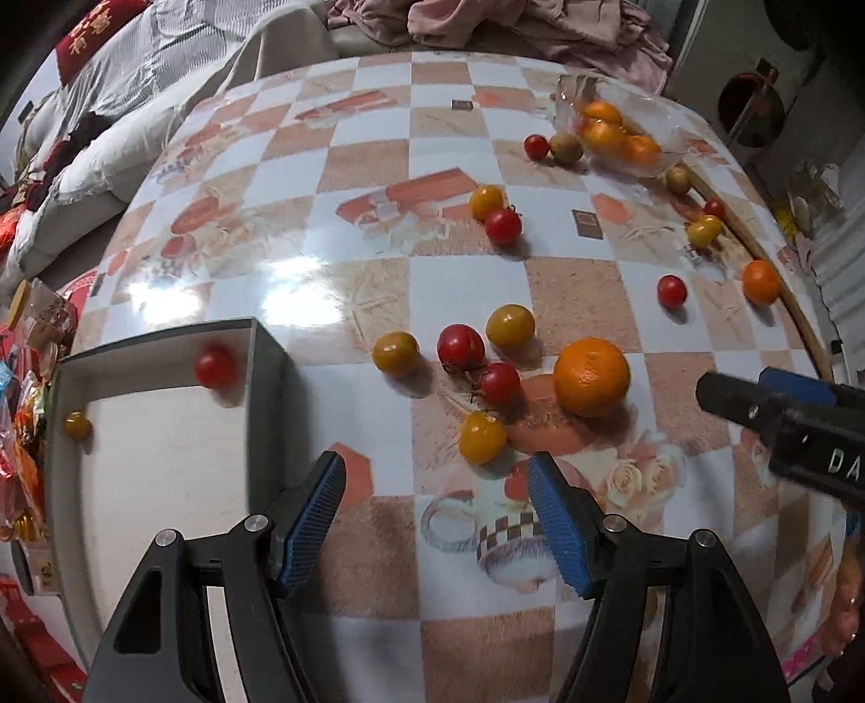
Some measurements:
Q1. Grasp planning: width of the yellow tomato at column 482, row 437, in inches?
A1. About 0.9 in

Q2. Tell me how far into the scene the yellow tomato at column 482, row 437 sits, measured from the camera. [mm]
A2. About 135 mm

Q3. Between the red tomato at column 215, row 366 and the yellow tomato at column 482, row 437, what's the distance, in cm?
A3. About 13.4 cm

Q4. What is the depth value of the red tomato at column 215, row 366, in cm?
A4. About 14.2 cm

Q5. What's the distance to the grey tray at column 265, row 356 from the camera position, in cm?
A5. About 13.9 cm

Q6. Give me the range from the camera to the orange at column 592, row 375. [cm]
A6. About 13.1 cm

